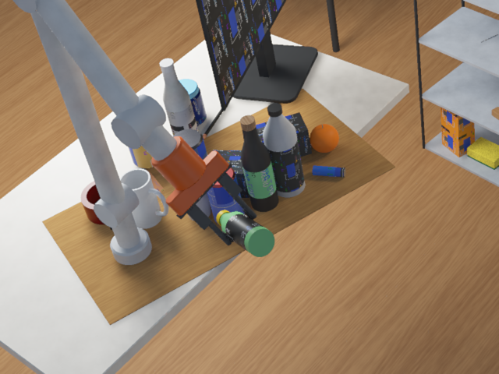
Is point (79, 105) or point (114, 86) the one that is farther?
point (79, 105)

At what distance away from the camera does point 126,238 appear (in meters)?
2.019

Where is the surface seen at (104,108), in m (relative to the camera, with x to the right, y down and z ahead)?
(-0.569, -0.307, 3.868)

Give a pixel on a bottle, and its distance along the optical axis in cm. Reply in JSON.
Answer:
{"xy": [284, 153], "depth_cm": 203.5}

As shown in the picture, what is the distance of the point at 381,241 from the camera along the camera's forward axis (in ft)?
10.234

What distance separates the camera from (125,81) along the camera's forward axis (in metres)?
1.619

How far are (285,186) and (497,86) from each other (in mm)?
1372

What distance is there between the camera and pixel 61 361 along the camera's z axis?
1.897 metres

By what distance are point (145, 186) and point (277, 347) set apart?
999mm

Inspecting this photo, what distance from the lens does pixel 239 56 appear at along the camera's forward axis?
2.207 meters

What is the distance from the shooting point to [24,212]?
2231 mm

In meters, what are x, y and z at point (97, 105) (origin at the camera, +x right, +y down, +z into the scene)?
(-0.597, -0.321, 3.889)

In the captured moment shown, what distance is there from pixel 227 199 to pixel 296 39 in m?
2.074

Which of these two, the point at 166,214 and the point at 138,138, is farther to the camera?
the point at 166,214

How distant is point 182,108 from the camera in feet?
7.251

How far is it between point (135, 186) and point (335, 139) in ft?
1.476

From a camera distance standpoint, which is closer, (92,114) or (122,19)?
(92,114)

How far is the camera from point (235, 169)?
82.90 inches
